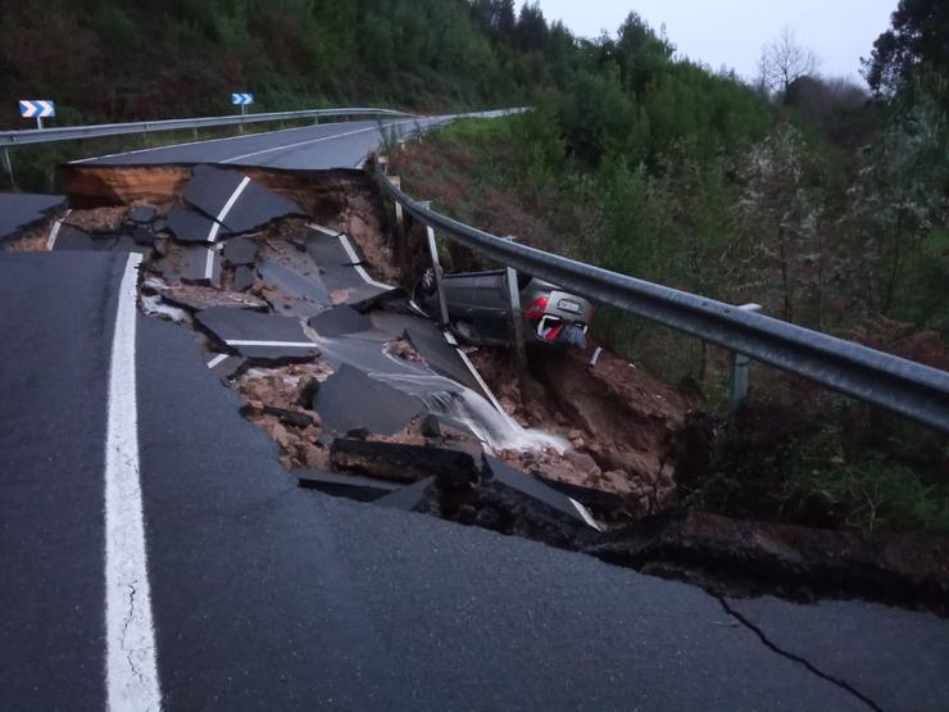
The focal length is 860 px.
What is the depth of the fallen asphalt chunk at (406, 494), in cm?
418.8
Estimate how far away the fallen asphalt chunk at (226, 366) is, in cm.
654.3
